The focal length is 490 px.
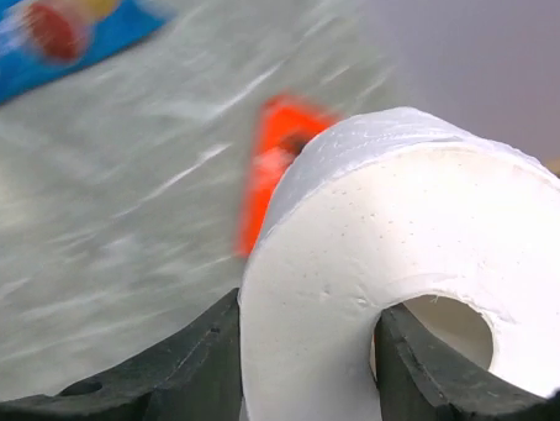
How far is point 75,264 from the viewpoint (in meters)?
0.412

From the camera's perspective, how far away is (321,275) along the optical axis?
130 mm

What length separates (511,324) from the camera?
5.00 inches

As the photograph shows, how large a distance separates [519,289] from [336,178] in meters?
0.058

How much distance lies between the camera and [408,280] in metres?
0.126

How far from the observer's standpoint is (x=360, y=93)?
23.32 inches

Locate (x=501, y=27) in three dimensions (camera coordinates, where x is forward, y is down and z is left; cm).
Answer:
(52.3, -20.2, -24.4)

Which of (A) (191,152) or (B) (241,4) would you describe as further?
(B) (241,4)

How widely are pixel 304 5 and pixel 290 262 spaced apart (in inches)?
19.78

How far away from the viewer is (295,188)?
0.142 m

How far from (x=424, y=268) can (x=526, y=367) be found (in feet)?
0.144

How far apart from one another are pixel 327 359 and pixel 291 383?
0.50 inches

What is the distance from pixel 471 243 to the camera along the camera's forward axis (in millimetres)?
123

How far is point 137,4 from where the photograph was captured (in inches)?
17.28

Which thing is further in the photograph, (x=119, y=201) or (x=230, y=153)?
(x=230, y=153)

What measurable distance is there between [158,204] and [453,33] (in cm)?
39.2

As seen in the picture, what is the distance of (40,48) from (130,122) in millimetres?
86

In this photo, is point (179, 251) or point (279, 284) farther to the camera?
point (179, 251)

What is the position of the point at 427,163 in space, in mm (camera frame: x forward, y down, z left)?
(121, -12, -37)

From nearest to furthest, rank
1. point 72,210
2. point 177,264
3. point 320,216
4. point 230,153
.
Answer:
point 320,216
point 72,210
point 177,264
point 230,153

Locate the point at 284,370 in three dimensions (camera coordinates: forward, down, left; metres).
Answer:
(0.136, 0.046, -0.001)

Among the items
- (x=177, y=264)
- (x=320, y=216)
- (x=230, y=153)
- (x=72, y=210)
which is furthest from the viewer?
(x=230, y=153)

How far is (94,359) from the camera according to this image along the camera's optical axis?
408 millimetres
